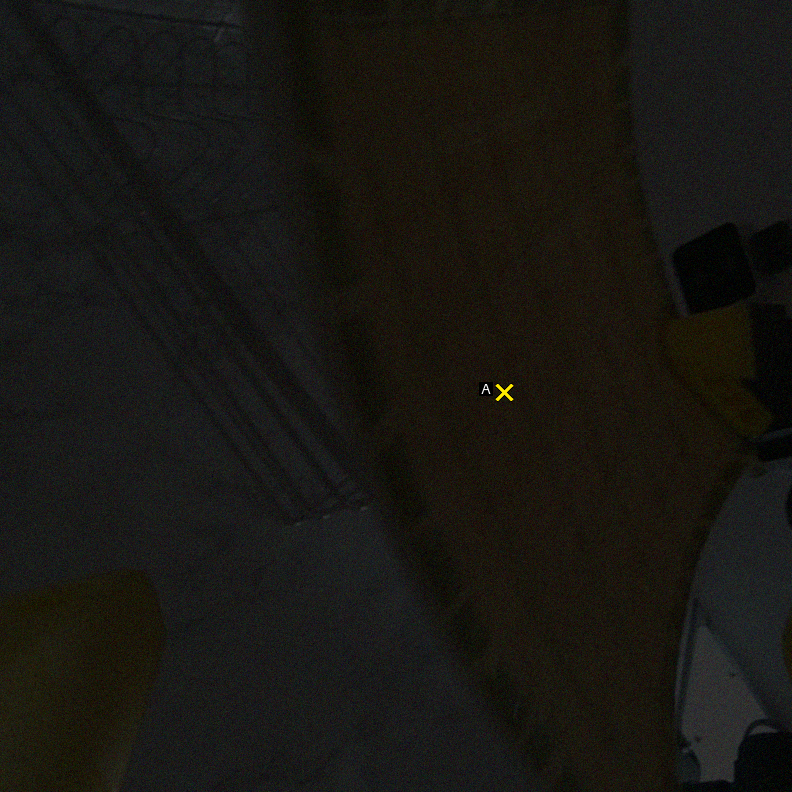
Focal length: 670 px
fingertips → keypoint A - 7 cm
